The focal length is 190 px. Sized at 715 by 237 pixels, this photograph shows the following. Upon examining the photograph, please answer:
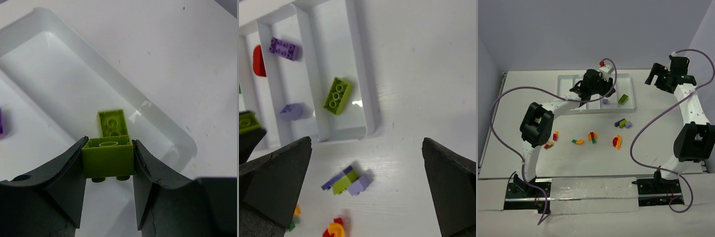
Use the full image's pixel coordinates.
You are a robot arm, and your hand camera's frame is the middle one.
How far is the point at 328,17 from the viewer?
14.60 inches

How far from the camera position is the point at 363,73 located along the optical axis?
34.5cm

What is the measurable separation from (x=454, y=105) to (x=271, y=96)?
1.143ft

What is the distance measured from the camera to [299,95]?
1.362 ft

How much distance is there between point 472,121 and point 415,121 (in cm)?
9.1

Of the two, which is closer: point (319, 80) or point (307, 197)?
point (319, 80)

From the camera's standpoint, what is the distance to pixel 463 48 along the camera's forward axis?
0.938 ft

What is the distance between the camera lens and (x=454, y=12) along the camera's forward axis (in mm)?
286

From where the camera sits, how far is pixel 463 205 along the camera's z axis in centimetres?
7.7

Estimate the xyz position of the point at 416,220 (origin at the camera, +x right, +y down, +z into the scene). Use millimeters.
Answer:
(107, 188, 347)

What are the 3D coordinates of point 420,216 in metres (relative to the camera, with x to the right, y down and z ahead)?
(0.114, 0.178, 0.343)

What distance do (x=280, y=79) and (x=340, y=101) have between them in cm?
15.6

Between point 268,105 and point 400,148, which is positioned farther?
point 268,105

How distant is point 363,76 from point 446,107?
15.1 cm

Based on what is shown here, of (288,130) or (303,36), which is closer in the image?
(303,36)

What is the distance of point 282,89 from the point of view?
431mm

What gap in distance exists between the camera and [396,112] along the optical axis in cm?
34.0
